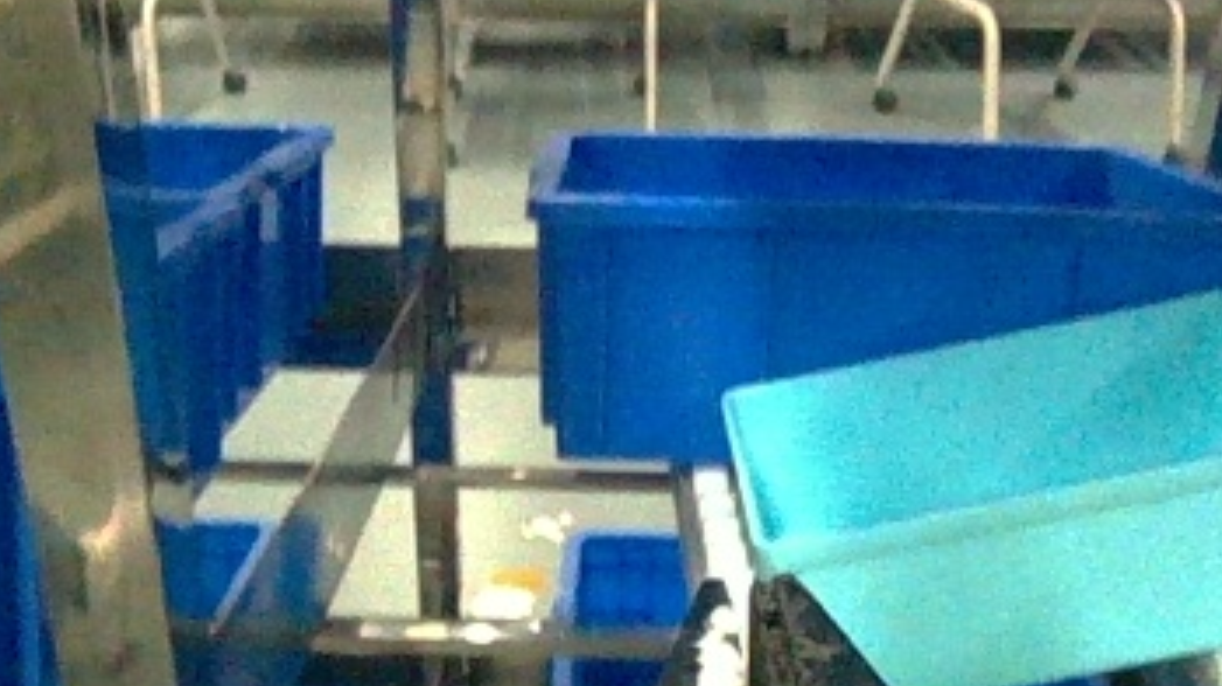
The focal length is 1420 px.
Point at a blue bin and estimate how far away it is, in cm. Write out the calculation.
Position in the image: (642, 274)
Edges: (544, 297), (1164, 297)
Size in the image = 1164 - 544 = 620 px
Actual size: about 39.0 cm
Depth = focal length * actual size / size in the image = 1420 * 39.0 / 620 = 89.3 cm
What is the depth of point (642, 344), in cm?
88.6
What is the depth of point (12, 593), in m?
0.538
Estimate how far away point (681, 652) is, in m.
0.086
